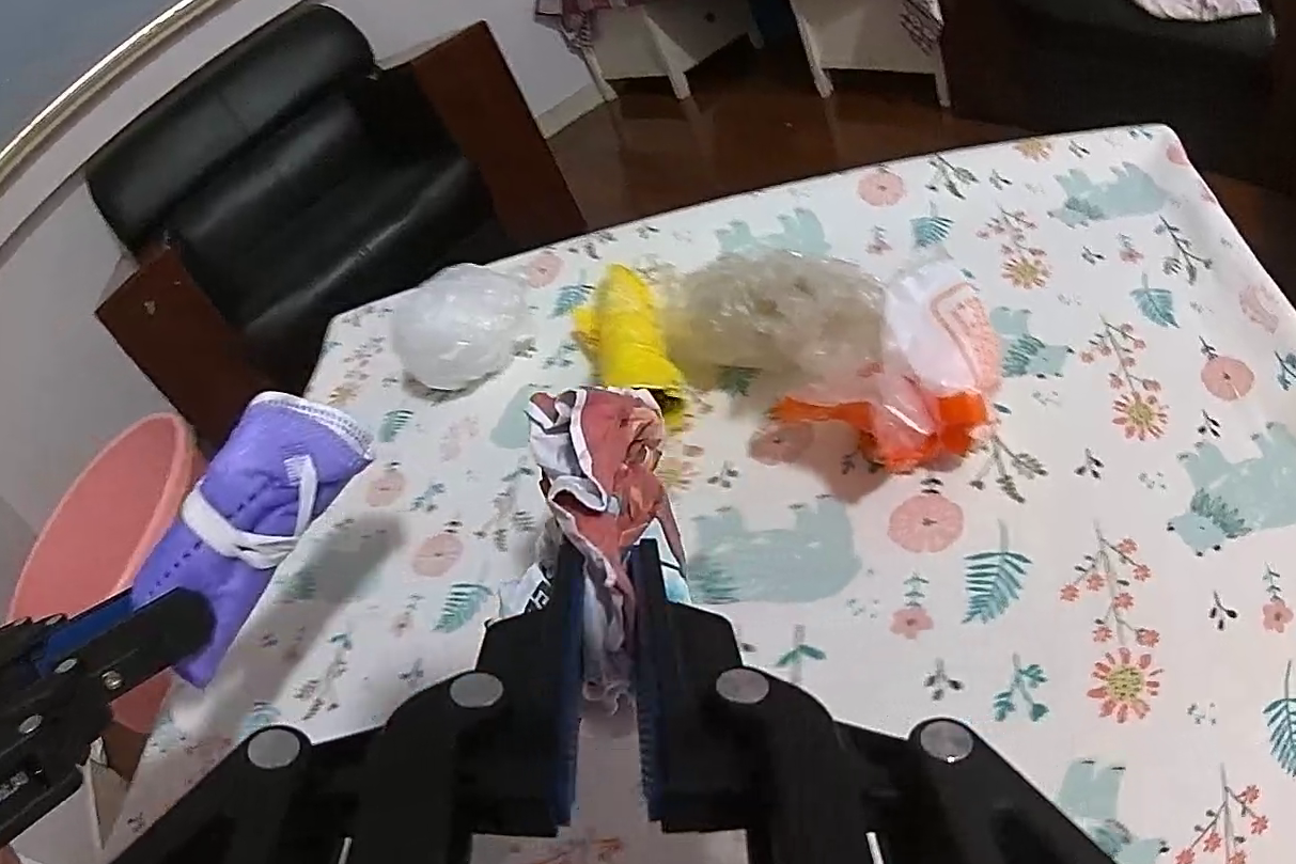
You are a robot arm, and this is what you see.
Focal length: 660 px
If the mask @ (260, 507) were picked up and set down right beside the yellow scrap @ (630, 336), would it have moved mostly away from the camera or toward the camera?
Answer:
Away from the camera
If a tool sweeps the mask @ (260, 507) rightward in the camera image, does the mask @ (260, 507) get closer to the yellow scrap @ (630, 336)?
Answer:
Yes
If a vertical line is drawn on the image halfway between the wrapper @ (613, 470) and the mask @ (260, 507), is the mask @ (260, 507) to its left or right?
Answer:
Left
Suppose the orange-and-white bag @ (922, 377) gets bumped rightward in the photo. Does that move it toward the centre?
Answer:
No
